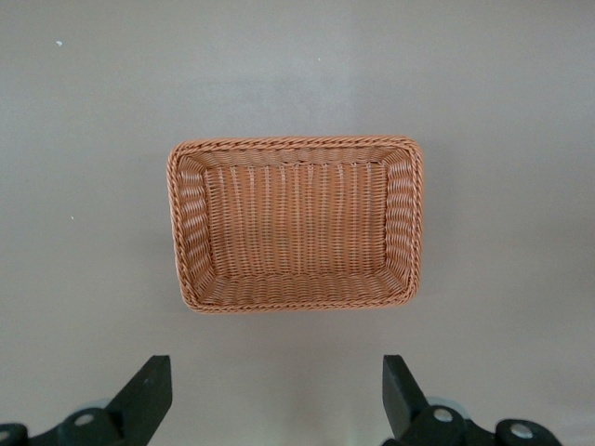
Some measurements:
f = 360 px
The point at column 129, row 78 sits 19.8 inches from the camera.
The estimated depth of the point at column 152, row 107 from the camera is 20.2 inches.
In this photo, of the point at column 152, row 418 and the point at column 402, row 264, the one closer to the camera is the point at column 152, row 418.
From the viewpoint of this photo, the point at column 429, row 236 is 22.5 inches away.
The point at column 402, row 264 and the point at column 129, row 78 sit about 18.6 inches from each other.
The estimated depth of the point at column 509, row 103 from the camera is 21.1 inches.
